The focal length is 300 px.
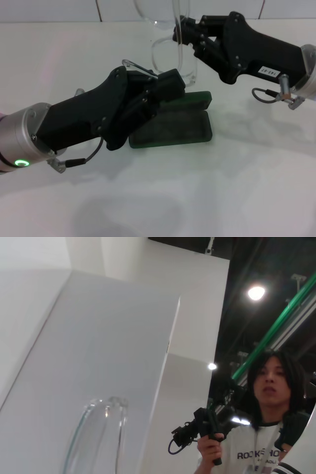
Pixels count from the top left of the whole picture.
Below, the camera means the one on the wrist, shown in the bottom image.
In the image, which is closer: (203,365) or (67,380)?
(67,380)

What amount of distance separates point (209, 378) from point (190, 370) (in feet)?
0.40

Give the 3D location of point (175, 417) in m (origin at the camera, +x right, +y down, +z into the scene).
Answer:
(0.119, 0.347, 1.723)

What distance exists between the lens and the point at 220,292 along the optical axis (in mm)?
2195

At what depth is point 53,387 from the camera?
0.80 meters

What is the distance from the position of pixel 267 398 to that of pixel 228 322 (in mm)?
2784

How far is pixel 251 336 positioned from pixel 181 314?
6.362 feet

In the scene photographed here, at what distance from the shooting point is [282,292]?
3.23 meters

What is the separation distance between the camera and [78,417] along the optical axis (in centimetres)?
77.1

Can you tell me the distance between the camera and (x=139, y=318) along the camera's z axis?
0.92 m

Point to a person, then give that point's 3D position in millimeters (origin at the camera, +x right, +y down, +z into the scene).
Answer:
(266, 434), at (372, 258, 1006)

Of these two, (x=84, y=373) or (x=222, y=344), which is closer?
(x=84, y=373)

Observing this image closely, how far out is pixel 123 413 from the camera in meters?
0.78

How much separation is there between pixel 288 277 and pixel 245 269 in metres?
0.43

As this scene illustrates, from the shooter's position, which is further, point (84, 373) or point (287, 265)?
point (287, 265)

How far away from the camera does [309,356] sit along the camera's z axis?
3.35 metres

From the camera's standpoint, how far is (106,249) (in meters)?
1.39

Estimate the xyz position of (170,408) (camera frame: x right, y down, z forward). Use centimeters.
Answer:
(9.3, 30.1, 175.1)
